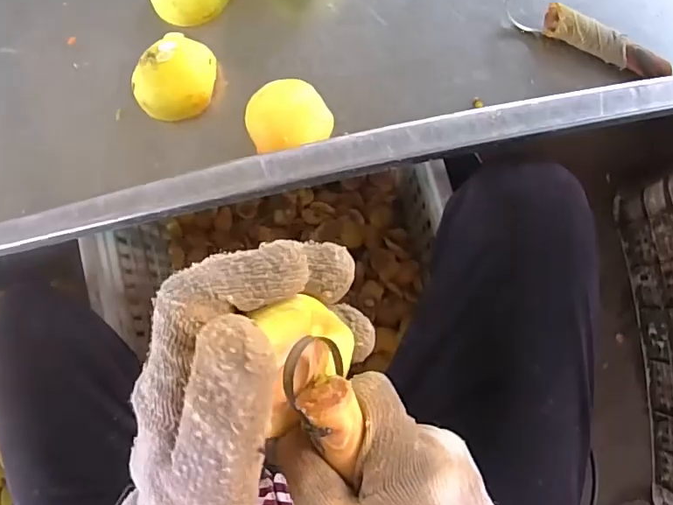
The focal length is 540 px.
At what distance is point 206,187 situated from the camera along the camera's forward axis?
315 millimetres

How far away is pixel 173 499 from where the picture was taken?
17.1 cm

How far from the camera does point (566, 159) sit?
762mm

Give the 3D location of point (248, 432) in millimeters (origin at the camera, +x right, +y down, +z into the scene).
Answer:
(-27, 58, 166)

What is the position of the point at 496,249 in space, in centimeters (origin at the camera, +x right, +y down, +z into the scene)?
(9.5, -0.2, 30.6)

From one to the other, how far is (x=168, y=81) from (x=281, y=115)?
8.3 centimetres

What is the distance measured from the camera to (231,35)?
38.3 cm

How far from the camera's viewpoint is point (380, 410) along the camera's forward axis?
20.8 cm

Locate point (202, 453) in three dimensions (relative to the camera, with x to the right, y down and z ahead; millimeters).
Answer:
(-42, 67, 167)

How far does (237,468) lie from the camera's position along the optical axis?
16.8 cm

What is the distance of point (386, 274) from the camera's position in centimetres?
70.7

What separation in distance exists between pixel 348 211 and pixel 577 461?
0.472 m

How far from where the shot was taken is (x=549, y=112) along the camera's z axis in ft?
1.037

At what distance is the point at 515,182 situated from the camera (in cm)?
31.3
